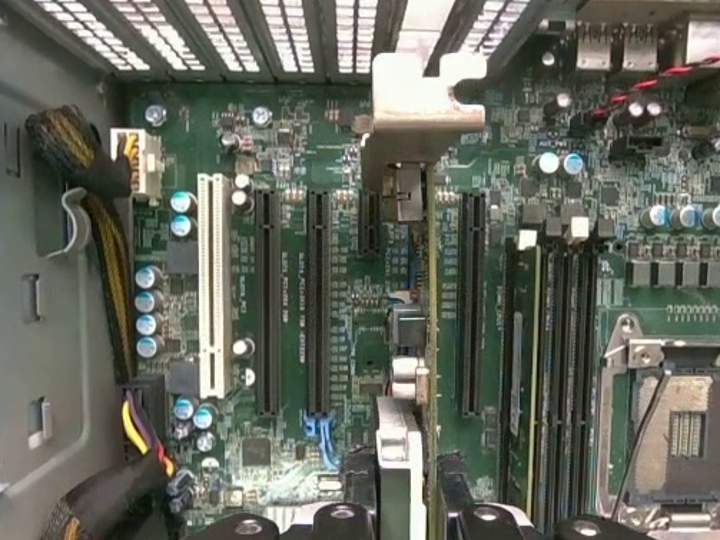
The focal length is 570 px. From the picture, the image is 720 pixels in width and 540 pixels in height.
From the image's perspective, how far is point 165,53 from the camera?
19.6cm

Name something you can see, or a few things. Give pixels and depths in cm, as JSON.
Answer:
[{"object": "motherboard", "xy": [286, 138], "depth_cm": 22.7}]

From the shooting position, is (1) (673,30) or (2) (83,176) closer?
(2) (83,176)

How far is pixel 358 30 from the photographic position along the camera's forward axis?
0.18 meters

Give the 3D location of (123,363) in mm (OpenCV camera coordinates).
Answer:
(-93, 37, 222)

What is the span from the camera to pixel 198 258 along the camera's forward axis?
0.22 metres

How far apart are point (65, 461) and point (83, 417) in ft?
0.06

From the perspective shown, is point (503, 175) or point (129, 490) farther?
point (503, 175)

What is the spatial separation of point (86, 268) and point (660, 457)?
0.792 ft

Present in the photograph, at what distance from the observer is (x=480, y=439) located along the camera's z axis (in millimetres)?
232

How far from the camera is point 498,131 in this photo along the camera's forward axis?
0.23 m

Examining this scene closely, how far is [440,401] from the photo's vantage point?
23.2cm

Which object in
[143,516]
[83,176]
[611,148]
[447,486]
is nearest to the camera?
[447,486]

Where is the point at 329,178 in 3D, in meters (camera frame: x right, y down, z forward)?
(-0.012, -0.037, 0.229)

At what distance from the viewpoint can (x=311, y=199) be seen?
0.717ft

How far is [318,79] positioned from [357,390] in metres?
0.12

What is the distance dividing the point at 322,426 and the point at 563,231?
0.12m

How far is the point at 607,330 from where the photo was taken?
0.23 metres
